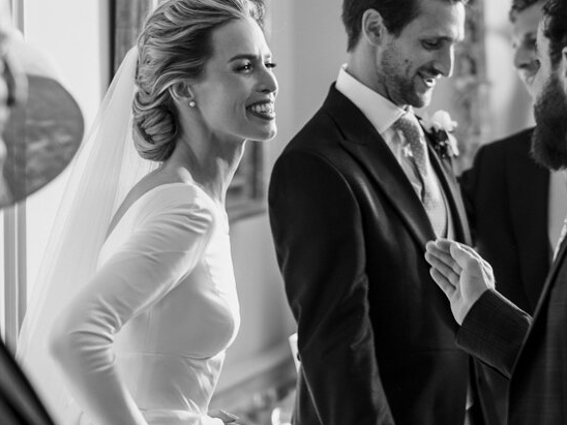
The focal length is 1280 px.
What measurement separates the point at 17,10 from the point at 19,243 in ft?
2.15

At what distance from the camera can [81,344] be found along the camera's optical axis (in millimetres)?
2035

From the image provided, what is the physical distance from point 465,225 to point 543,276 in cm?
114

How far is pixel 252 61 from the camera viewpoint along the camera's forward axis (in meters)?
2.58

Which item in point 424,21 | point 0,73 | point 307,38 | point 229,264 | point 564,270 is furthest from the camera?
point 307,38

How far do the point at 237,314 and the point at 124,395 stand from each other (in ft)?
1.28

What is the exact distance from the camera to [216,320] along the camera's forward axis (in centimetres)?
233

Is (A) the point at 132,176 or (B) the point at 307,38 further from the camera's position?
(B) the point at 307,38

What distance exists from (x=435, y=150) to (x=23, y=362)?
3.73 feet

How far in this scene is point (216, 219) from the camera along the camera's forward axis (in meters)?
2.33

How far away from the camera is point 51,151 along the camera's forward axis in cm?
162

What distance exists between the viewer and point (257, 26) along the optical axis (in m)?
2.64

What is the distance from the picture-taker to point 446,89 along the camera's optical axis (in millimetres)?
7438

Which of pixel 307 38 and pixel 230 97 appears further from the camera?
pixel 307 38

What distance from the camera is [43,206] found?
372 centimetres

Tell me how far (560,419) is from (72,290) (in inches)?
39.9

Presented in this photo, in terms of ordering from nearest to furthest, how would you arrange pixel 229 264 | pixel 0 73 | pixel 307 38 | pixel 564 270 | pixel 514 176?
pixel 0 73 < pixel 564 270 < pixel 229 264 < pixel 514 176 < pixel 307 38

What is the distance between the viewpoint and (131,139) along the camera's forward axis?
103 inches

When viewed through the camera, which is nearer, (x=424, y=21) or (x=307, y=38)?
(x=424, y=21)

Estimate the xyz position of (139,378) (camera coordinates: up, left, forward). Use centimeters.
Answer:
(-30, 26, 232)

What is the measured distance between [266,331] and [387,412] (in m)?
4.51

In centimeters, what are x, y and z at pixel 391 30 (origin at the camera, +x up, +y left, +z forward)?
(43, -26, 301)

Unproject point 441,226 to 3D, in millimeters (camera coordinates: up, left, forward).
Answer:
(-34, -375, 3035)
